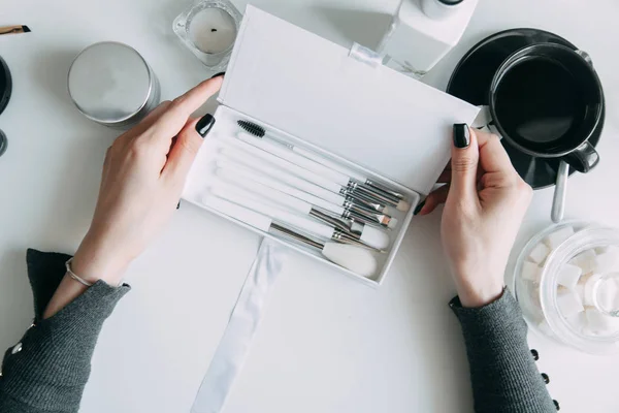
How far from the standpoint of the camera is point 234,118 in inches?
20.6

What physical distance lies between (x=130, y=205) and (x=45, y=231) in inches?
4.8

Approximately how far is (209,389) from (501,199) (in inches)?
14.6

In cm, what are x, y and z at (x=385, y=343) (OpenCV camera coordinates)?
(8, 15, 54)

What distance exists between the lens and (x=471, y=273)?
51 cm

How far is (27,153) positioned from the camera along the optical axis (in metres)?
0.54

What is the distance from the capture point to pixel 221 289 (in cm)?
54

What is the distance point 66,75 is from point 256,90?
0.23 m

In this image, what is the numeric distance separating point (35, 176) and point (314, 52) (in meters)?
0.34

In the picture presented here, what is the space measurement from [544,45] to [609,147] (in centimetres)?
17

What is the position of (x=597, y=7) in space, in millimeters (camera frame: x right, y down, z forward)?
(340, -234, 573)

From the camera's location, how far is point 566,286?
1.74ft

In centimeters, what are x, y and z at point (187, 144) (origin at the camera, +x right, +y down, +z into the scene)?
(-12, -6, 49)

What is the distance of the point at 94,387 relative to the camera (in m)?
0.52

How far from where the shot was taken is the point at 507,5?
1.84 ft

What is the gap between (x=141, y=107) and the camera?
1.66ft

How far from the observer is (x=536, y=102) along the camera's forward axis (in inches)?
20.1

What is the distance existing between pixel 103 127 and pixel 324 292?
0.31 metres
